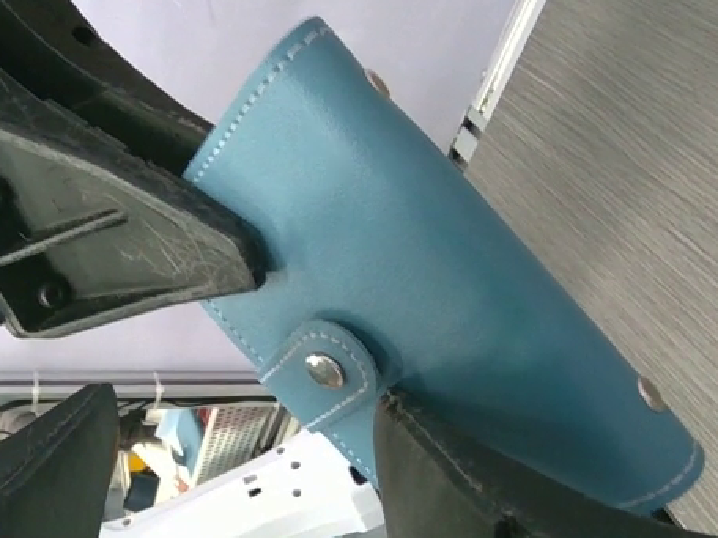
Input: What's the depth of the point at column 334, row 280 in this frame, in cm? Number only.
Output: 13.4
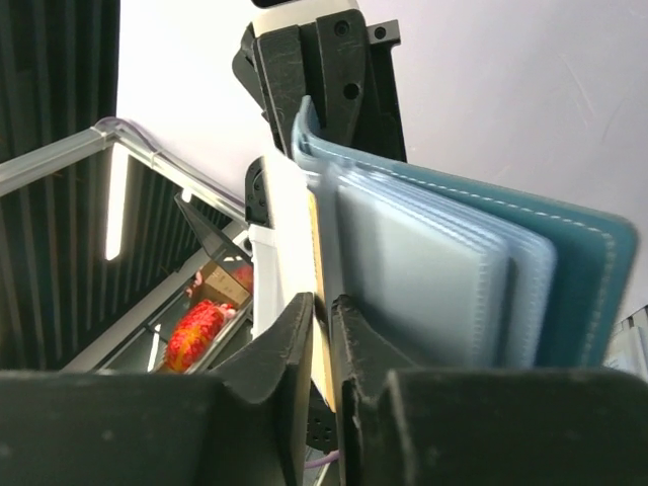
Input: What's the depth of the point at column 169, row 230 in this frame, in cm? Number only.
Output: 410.6
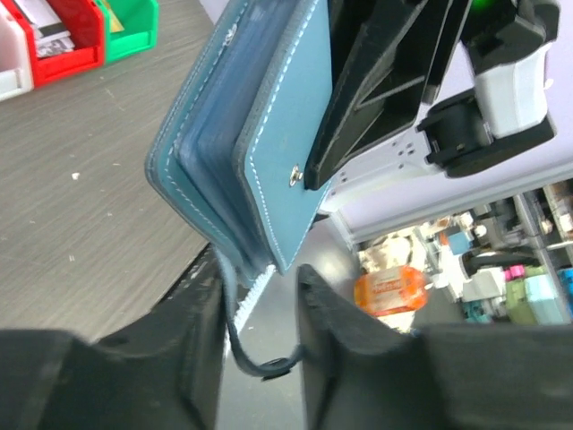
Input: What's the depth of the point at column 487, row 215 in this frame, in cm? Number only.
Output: 103.2
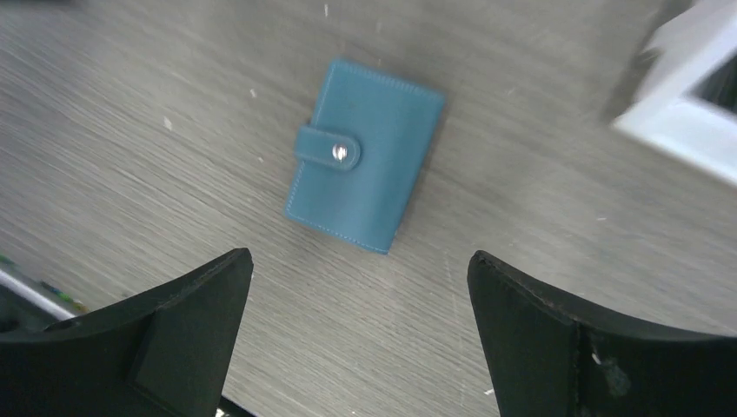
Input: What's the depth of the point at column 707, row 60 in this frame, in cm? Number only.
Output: 15.9
